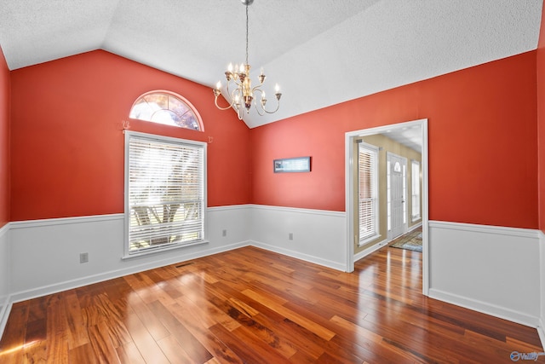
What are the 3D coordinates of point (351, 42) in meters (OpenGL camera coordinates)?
(0.94, 1.66, -2.71)

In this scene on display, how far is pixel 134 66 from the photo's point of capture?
3451mm

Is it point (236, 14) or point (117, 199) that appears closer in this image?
point (236, 14)

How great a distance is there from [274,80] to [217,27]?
126 centimetres

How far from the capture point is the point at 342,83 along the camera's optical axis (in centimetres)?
326

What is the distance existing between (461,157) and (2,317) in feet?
16.2

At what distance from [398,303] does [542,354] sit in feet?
3.37

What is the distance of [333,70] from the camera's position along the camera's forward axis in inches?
124

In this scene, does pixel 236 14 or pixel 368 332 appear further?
pixel 236 14

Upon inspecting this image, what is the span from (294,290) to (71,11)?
3.65m

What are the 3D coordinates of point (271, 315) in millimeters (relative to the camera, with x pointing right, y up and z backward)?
(-13, -1352, -2299)

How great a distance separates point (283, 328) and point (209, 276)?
1545 mm

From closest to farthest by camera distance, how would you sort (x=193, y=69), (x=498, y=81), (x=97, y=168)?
(x=498, y=81), (x=97, y=168), (x=193, y=69)

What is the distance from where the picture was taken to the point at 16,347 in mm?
1856

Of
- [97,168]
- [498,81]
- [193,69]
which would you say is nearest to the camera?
[498,81]

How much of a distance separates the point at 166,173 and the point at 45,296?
2047 millimetres

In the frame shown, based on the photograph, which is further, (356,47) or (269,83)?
(269,83)

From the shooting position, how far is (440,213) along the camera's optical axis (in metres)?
2.67

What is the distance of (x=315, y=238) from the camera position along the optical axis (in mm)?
3871

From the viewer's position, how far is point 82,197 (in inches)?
117

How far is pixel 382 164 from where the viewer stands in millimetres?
4996

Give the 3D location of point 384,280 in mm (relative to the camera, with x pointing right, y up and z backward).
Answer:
(1546, -1352, -3139)

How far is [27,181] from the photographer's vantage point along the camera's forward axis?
2.64m
